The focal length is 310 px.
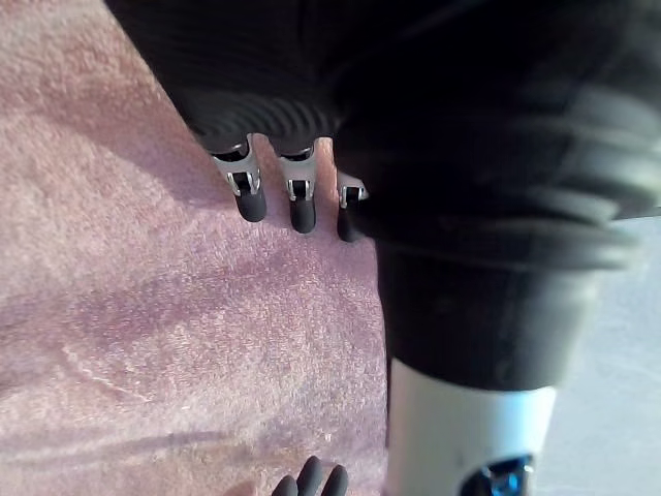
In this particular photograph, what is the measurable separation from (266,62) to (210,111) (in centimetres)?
2.4

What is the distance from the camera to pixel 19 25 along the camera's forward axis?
0.10 m

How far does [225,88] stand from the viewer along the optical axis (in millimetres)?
70

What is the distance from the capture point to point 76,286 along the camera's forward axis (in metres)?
0.14

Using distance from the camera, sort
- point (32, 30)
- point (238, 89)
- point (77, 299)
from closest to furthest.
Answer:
point (238, 89) < point (32, 30) < point (77, 299)

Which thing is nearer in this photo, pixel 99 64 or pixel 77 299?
pixel 99 64

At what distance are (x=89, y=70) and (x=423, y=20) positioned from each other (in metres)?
0.12

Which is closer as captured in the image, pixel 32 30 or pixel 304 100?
pixel 304 100

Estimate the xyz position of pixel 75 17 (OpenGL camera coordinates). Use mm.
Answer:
(-88, 81, -102)

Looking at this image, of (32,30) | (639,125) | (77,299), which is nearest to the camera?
(639,125)

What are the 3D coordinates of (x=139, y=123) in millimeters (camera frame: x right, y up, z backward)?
(-75, 51, -118)

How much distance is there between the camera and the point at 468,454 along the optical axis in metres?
0.06

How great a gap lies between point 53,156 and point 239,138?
0.08 meters

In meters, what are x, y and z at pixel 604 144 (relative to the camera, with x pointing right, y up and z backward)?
(0.041, 0.018, -0.048)

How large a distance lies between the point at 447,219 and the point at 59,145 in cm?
13.9

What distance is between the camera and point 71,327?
5.55 inches

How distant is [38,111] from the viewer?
4.27 inches

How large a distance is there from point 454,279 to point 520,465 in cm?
4.2

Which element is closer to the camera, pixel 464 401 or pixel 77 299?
pixel 464 401

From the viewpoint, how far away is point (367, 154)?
2.37 inches

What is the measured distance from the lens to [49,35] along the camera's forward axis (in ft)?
0.33

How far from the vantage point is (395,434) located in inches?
3.04

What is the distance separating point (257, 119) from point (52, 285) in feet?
0.41
